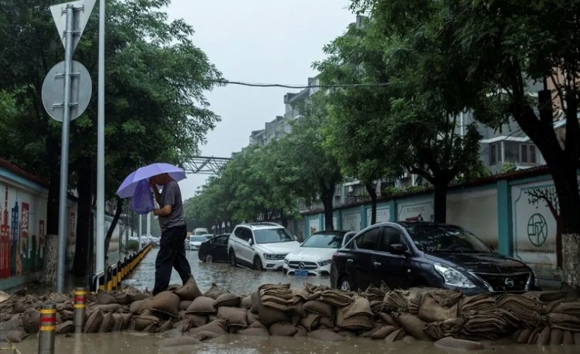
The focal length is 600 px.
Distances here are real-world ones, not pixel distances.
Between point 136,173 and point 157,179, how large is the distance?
0.30 m

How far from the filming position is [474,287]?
7539mm

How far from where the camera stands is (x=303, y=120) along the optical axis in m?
30.7

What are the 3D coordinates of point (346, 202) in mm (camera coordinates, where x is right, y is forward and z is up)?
(4833, 51281, -2131)

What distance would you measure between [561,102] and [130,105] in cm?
1035

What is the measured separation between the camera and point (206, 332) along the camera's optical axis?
267 inches

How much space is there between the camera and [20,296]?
7855 millimetres

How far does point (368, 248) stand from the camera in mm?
10023

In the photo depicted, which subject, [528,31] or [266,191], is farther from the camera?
[266,191]

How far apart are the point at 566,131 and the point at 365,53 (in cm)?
787

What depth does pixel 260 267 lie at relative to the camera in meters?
21.5

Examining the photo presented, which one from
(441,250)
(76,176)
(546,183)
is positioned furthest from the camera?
(76,176)

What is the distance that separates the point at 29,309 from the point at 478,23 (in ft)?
25.3

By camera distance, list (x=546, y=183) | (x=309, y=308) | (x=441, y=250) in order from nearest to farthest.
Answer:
(x=309, y=308)
(x=441, y=250)
(x=546, y=183)

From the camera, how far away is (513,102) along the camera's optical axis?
10867 millimetres

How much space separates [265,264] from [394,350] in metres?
15.0

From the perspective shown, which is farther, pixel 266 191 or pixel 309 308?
pixel 266 191

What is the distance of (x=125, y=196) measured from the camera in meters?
8.73

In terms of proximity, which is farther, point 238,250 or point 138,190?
point 238,250

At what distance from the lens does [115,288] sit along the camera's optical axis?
12.5 m

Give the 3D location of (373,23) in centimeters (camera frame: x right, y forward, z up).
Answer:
(154, 1118, 283)

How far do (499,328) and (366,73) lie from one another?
40.5 feet

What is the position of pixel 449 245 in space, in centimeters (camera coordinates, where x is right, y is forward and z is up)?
(240, 908, -103)
